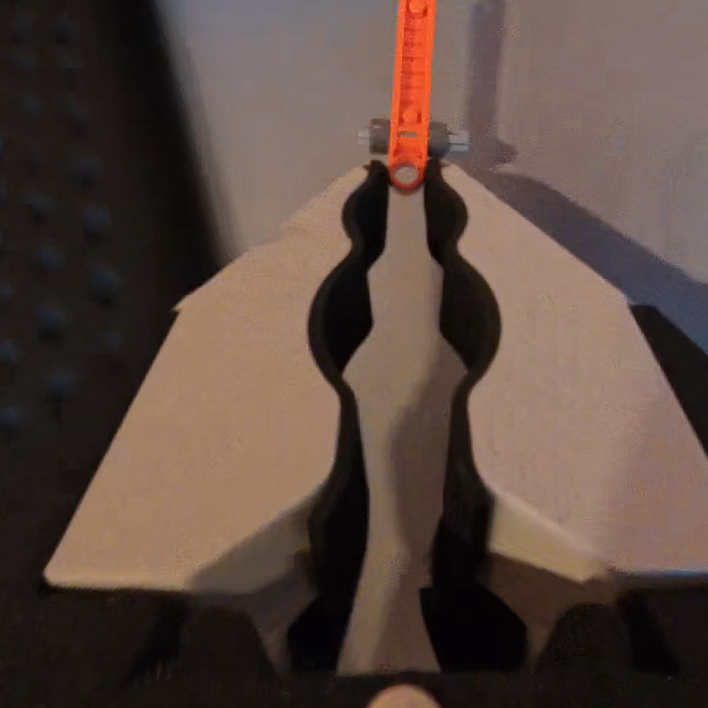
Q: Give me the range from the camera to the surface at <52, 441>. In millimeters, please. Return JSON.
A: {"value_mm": 84}
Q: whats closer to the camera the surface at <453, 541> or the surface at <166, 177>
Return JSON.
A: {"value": "surface at <453, 541>"}
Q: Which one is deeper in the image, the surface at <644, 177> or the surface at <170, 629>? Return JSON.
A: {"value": "surface at <644, 177>"}
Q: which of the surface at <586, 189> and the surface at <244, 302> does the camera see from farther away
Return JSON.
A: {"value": "surface at <586, 189>"}
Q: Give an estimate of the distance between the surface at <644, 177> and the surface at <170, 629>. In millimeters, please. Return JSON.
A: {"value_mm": 131}
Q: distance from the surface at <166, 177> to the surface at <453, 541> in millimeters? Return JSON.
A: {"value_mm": 135}
